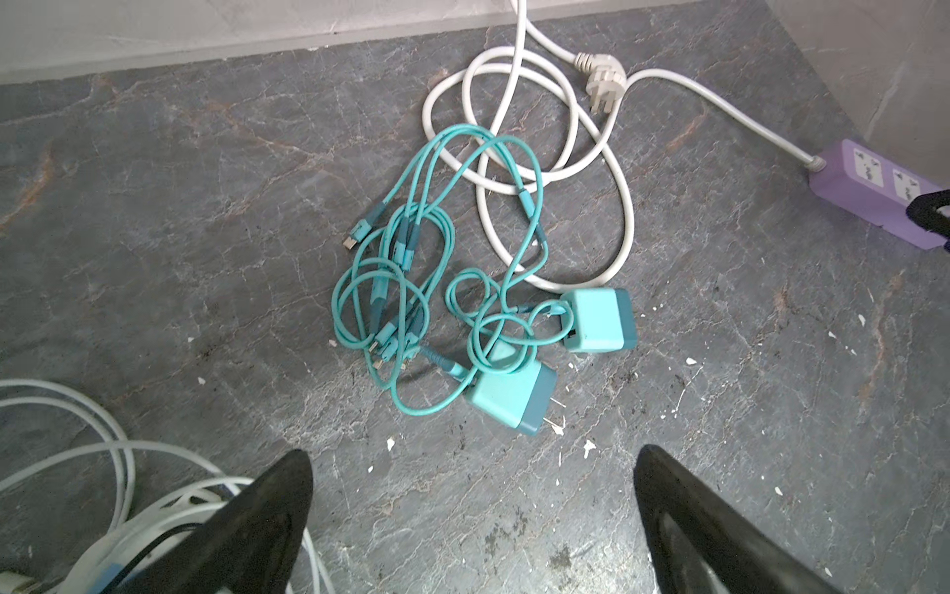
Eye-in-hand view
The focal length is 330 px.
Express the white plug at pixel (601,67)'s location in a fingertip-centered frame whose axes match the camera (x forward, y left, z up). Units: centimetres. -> [21.2, -11.7, 23.5]
